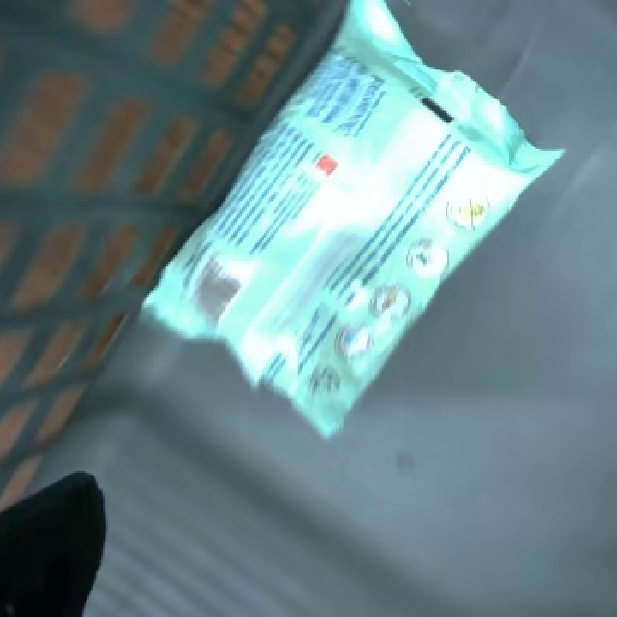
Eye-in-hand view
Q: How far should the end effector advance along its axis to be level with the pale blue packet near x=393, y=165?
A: Close to 10.7 centimetres.
